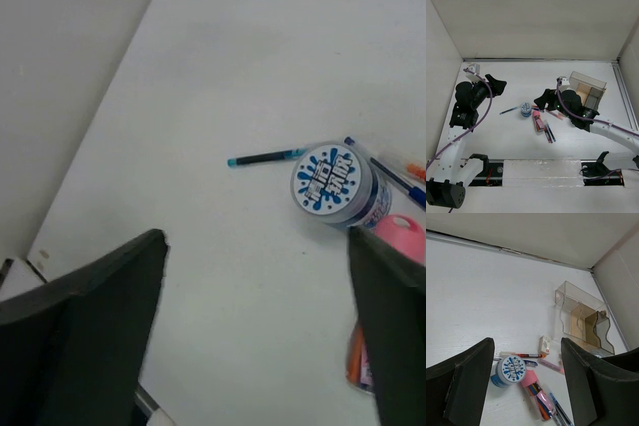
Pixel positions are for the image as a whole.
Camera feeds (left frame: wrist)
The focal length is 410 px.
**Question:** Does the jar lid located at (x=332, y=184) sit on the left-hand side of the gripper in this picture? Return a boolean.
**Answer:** false

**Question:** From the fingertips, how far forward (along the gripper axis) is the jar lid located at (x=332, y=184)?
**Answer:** 12.1 centimetres

